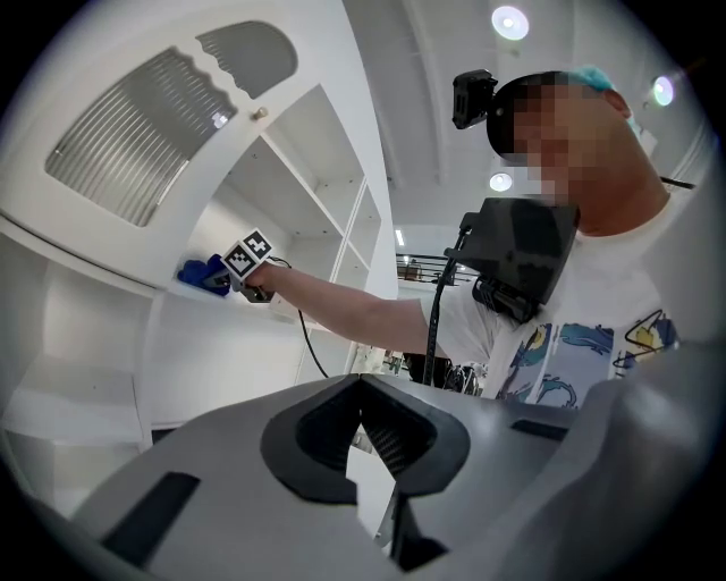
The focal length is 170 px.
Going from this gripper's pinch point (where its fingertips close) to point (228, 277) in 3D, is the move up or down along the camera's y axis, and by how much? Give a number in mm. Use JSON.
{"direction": "up", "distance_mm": 87}

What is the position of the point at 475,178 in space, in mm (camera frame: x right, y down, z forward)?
(2843, -2793, 3262)

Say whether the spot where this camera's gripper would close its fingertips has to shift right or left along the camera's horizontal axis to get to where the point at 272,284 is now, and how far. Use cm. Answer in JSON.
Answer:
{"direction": "left", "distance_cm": 20.3}

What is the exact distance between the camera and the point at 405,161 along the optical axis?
3.53 m

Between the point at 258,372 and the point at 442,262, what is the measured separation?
17.834 ft

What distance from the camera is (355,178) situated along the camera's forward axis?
64.4 centimetres

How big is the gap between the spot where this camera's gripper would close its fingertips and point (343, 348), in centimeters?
70.8

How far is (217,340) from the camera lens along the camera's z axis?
438 millimetres

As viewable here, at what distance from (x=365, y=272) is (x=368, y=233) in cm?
23.5

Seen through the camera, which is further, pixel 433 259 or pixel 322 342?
pixel 433 259

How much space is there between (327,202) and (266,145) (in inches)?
16.42

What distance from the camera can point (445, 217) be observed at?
459.7cm

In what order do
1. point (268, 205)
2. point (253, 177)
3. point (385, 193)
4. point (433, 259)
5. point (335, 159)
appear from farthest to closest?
point (433, 259)
point (385, 193)
point (335, 159)
point (268, 205)
point (253, 177)

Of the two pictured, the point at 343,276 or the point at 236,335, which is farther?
the point at 343,276

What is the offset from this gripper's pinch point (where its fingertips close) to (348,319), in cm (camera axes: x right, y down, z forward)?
(-2.9, -0.2, 20.8)

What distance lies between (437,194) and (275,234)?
16.078 feet

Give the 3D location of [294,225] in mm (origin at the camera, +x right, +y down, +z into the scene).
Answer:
(-233, -239, 564)

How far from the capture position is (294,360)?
0.79 metres

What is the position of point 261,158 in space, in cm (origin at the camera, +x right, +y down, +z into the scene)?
(-21.5, -29.4, 28.6)

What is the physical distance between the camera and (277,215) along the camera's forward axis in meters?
0.51

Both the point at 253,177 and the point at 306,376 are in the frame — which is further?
the point at 306,376

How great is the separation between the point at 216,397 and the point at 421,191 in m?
5.34

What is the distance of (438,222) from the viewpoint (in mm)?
4864

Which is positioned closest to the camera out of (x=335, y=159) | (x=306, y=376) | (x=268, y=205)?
(x=268, y=205)

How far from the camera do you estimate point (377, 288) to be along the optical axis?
1805 millimetres

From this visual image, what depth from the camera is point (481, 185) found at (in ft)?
10.98

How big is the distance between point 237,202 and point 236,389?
0.65 m
